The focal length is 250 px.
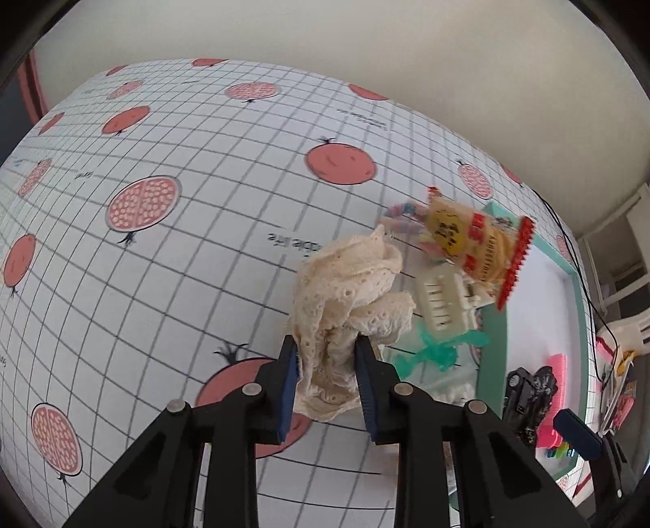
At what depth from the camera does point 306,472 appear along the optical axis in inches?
4.48

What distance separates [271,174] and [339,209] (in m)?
0.06

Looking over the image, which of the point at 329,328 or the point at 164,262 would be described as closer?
the point at 329,328

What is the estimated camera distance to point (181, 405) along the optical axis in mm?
62

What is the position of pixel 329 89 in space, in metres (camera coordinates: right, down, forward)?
(0.008, -0.271, 0.282)

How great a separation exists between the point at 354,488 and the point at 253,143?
0.934ft

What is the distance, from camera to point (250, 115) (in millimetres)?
222

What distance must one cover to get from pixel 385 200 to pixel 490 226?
11.3 cm

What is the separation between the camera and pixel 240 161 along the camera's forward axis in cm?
19.1

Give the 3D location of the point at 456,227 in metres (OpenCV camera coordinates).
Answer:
(0.082, -0.032, 0.137)

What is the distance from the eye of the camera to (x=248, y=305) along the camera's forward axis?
14.7 cm

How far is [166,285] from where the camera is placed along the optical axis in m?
0.14

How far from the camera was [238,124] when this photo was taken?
0.21m

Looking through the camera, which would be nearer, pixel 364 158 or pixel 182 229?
pixel 182 229

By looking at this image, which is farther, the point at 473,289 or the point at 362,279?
the point at 473,289

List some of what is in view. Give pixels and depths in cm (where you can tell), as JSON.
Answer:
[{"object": "pastel hair tie", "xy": [400, 213]}, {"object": "pomegranate-print tablecloth", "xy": [162, 284], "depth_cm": 13.8}, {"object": "crumpled cream lace cloth", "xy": [345, 280]}, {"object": "snack packet", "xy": [475, 243], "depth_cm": 12.0}]

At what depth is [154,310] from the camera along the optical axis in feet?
0.43

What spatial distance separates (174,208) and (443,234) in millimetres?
194
